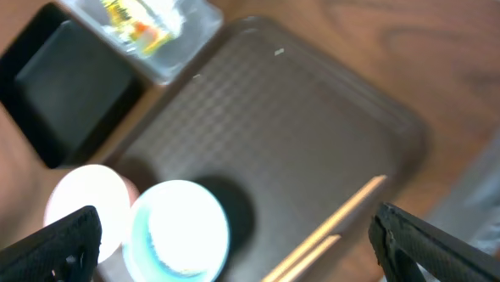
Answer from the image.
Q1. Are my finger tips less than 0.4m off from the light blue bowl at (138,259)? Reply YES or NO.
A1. YES.

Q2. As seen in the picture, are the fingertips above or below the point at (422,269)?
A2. Above.

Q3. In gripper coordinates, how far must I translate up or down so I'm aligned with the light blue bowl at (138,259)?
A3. Down: 0.198m.

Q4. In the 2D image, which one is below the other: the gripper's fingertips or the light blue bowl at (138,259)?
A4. The light blue bowl at (138,259).

